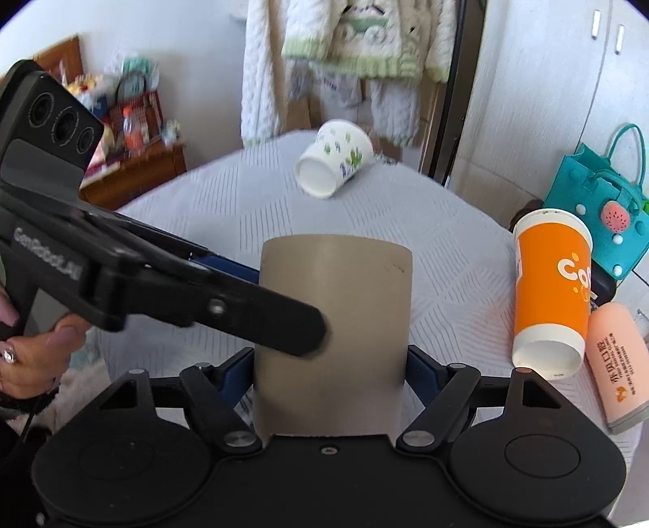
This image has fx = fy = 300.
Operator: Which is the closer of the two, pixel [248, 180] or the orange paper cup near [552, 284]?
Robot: the orange paper cup near [552, 284]
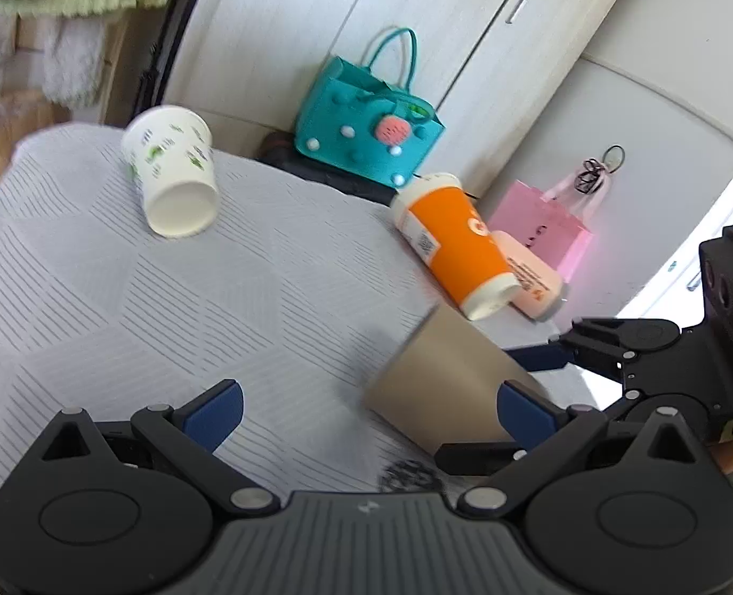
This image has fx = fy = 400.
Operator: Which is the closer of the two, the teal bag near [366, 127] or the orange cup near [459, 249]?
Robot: the orange cup
